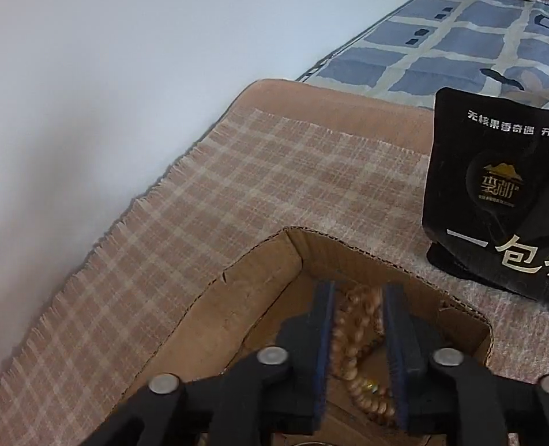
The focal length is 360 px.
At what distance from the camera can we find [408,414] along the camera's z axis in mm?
63

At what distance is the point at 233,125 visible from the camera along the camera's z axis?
18.63 inches

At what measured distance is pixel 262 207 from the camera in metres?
0.362

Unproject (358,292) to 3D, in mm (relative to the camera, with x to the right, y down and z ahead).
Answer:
(58, 50, 243)

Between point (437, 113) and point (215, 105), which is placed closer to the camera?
point (437, 113)

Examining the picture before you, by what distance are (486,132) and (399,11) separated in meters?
0.680

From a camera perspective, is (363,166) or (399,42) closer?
(363,166)

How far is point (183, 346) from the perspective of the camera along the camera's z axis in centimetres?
23.8

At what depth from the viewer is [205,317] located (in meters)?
0.247

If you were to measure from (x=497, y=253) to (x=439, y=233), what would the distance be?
4.3cm

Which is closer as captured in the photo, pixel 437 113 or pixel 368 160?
pixel 437 113

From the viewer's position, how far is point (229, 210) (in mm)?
378

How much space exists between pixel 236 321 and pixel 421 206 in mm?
191

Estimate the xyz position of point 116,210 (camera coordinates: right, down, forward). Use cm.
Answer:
(-21.1, -1.3, 43.6)

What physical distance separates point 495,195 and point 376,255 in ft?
0.409

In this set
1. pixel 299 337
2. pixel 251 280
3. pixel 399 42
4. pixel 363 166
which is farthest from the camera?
pixel 399 42

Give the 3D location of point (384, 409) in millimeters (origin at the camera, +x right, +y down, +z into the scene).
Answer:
(66, 126, 205)

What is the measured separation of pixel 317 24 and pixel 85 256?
527 mm

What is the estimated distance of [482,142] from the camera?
17.3 centimetres

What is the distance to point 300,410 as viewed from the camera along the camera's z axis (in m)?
0.068

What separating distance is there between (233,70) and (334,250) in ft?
1.169

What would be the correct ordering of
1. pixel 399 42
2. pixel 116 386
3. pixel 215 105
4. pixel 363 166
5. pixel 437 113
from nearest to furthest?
pixel 437 113
pixel 116 386
pixel 363 166
pixel 215 105
pixel 399 42

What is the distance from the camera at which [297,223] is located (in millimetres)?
336
